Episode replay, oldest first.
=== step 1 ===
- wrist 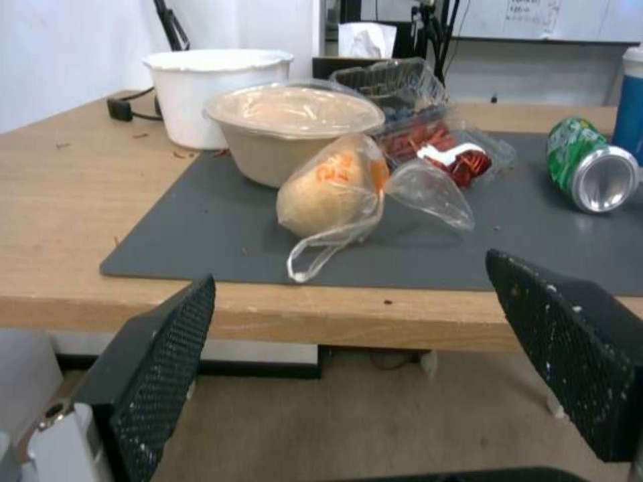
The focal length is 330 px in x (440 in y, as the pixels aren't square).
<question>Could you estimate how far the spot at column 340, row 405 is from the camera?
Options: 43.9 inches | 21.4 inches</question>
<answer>43.9 inches</answer>
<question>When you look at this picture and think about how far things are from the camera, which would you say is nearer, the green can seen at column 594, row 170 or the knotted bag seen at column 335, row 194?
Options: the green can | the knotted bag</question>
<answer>the knotted bag</answer>
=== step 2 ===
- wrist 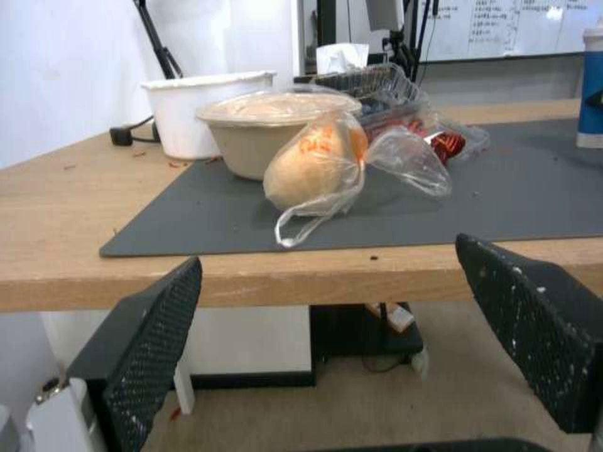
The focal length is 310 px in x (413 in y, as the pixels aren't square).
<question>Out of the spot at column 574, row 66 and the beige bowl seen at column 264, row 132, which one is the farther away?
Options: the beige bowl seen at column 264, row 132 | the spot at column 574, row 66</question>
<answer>the spot at column 574, row 66</answer>
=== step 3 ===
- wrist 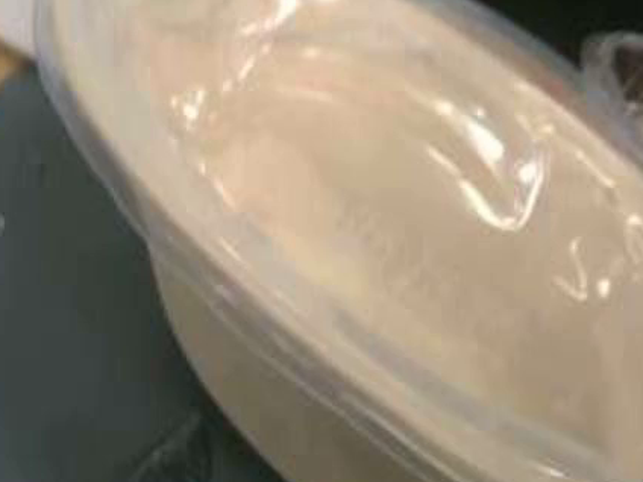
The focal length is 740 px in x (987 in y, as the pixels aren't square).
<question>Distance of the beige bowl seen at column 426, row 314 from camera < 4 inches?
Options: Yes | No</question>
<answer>No</answer>
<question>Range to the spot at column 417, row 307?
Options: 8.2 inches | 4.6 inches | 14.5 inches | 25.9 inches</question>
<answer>8.2 inches</answer>
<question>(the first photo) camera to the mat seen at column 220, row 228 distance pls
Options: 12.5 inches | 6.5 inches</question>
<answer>12.5 inches</answer>
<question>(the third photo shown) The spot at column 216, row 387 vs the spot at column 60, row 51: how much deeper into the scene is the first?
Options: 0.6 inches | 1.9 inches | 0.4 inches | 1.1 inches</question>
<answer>1.1 inches</answer>
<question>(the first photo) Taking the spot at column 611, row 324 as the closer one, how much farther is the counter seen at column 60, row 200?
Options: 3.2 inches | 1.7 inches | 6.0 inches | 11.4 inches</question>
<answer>11.4 inches</answer>
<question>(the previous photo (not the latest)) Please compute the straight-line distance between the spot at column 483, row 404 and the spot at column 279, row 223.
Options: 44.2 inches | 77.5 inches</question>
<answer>44.2 inches</answer>
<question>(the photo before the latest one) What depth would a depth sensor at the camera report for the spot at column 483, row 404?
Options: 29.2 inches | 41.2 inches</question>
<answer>41.2 inches</answer>
